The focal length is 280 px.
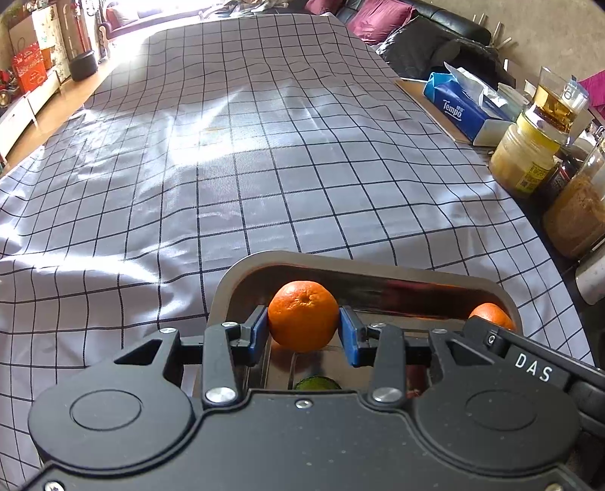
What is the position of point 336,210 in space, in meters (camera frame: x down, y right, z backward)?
(-0.032, 0.028, -0.256)

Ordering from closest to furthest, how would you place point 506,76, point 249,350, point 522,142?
point 249,350
point 522,142
point 506,76

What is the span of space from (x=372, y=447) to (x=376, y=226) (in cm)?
22.0

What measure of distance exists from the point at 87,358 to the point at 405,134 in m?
0.457

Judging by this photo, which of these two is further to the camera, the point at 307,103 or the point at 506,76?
the point at 506,76

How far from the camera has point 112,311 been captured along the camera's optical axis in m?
0.194

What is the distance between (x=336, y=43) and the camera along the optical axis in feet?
1.587

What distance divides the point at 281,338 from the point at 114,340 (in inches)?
6.16

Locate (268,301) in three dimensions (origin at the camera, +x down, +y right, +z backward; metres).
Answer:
(0.040, -0.027, -0.202)

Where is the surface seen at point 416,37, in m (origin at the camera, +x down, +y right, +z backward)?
(-0.569, 0.303, -0.566)

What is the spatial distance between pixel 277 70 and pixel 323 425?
0.526 meters

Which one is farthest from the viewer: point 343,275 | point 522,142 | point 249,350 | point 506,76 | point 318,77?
point 506,76

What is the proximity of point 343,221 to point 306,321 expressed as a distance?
13.6 cm

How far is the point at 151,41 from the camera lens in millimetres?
411

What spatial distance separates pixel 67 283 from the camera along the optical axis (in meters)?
0.195

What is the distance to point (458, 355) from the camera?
0.267 ft

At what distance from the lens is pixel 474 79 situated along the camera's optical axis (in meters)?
0.464

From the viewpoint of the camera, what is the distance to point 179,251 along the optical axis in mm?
221

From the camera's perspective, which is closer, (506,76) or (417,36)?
(417,36)

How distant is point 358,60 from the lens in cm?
49.4

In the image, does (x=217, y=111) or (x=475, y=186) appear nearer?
(x=475, y=186)

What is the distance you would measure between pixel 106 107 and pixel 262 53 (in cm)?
32.2

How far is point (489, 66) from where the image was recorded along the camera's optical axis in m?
0.591
